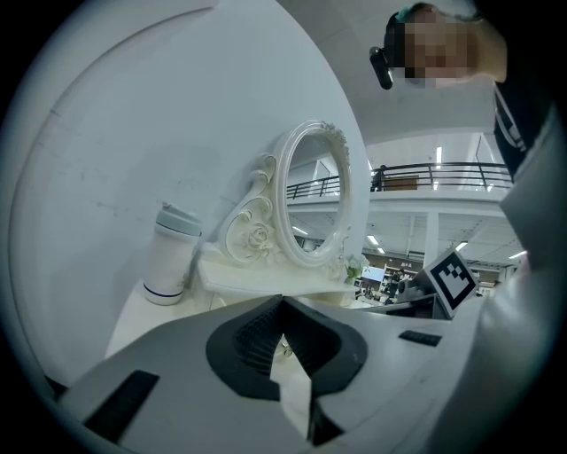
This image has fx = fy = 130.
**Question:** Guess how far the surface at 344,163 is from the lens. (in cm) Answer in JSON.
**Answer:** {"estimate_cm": 69.8}

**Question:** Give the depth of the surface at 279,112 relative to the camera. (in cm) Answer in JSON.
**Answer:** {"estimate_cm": 44.5}

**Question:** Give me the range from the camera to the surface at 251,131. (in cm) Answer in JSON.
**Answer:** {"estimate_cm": 38.2}

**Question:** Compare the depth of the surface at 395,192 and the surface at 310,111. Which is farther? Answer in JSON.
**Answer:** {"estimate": "surface at 395,192"}

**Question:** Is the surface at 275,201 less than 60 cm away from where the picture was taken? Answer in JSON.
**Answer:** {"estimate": true}

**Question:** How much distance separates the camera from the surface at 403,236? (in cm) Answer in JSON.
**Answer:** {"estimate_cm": 371.7}

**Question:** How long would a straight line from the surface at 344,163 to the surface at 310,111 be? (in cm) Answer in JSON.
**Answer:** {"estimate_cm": 34.3}

